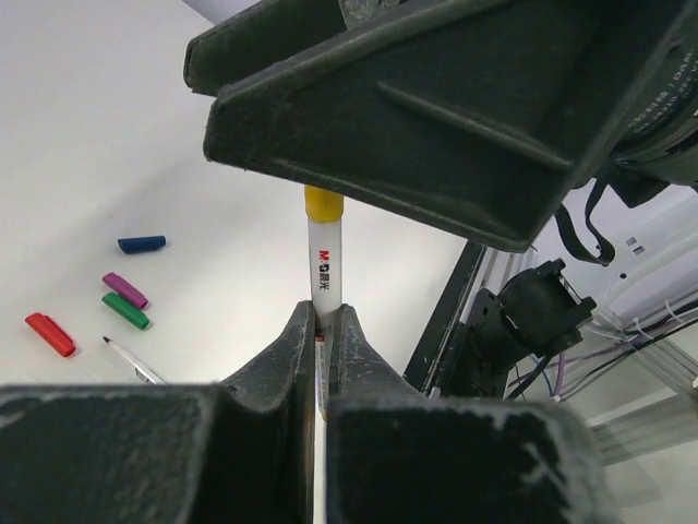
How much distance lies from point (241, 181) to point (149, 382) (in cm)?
27.5

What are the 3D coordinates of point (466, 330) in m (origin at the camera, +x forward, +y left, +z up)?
(0.535, -0.148, -0.082)

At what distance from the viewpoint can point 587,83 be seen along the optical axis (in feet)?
0.299

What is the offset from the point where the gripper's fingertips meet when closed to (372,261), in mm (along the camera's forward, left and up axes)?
(398, -30, 23)

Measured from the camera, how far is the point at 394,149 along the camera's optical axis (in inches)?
3.37

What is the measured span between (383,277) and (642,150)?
0.394 m

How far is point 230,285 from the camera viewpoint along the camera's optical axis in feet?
1.416

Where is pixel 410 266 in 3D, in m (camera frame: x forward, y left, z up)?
(0.576, -0.085, -0.003)

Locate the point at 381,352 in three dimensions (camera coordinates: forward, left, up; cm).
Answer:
(46.7, -3.7, -9.5)

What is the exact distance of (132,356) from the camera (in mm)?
346

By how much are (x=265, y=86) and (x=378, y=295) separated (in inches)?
17.84

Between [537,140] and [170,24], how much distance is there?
748mm

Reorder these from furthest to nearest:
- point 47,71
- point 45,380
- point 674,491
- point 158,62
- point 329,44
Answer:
point 674,491 → point 158,62 → point 47,71 → point 45,380 → point 329,44

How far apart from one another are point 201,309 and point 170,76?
0.374 metres

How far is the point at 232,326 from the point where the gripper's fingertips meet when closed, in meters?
0.281

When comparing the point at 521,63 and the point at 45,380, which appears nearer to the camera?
the point at 521,63

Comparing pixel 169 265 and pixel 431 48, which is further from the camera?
pixel 169 265

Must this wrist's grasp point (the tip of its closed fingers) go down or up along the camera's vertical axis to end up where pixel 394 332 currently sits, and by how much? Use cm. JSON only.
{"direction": "down", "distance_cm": 5.9}

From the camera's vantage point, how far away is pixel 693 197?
1.243 ft

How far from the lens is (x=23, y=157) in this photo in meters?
0.414

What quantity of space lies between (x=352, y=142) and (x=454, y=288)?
0.531 metres

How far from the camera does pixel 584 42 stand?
87 millimetres

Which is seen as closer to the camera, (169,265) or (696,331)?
(169,265)

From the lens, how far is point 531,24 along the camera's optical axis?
8.1cm

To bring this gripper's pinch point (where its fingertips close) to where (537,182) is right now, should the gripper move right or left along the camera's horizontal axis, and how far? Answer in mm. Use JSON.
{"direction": "right", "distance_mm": 43}

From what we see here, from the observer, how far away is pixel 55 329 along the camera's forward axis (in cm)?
32.8

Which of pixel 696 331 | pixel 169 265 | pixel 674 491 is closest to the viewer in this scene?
pixel 169 265
